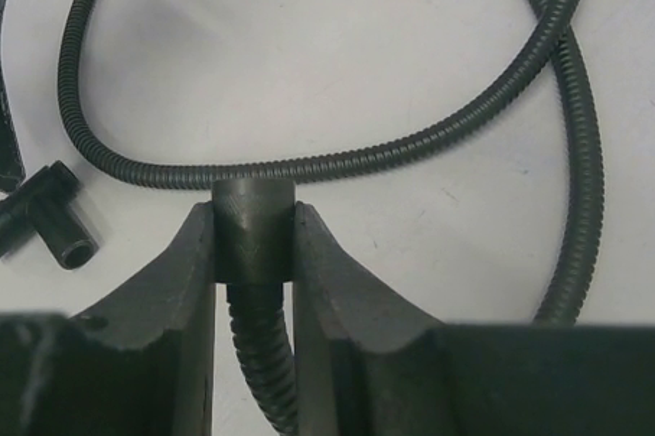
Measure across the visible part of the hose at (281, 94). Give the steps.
Real size ≈ 31.5 cm
Edges: (57, 91), (591, 100)
Size in the image = √((591 - 57)² + (100 - 91)²) = 534 px
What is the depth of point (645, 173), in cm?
25.0
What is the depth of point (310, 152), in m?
0.306
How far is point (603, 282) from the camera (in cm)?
23.2
